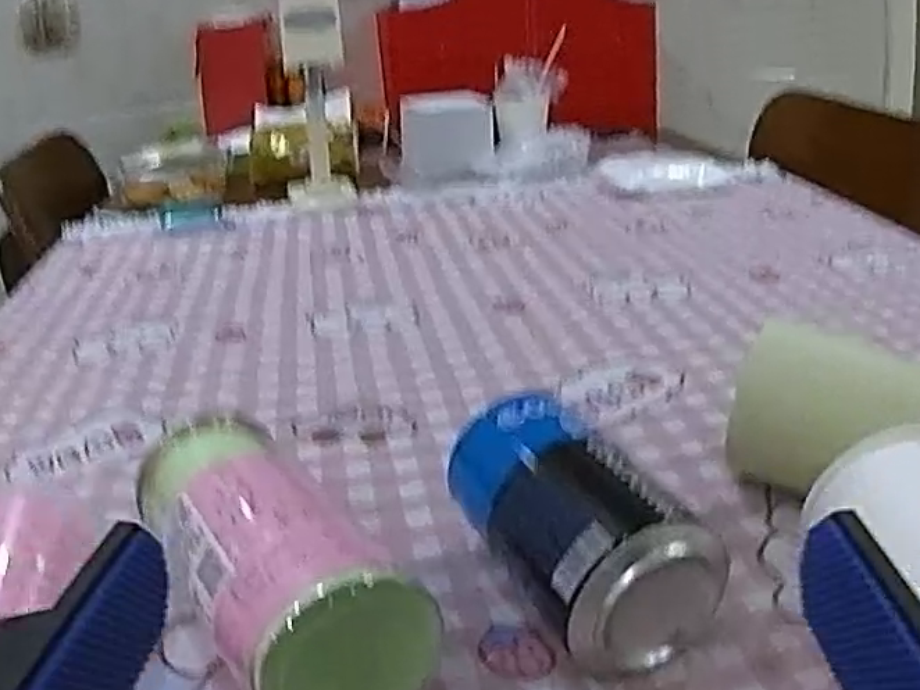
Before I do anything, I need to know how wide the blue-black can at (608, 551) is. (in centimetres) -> About 5.5 centimetres.
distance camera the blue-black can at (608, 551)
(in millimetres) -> About 257 millimetres.
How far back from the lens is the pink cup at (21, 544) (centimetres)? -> About 27.0 centimetres.
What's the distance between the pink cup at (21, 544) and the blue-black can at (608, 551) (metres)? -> About 0.207 metres.
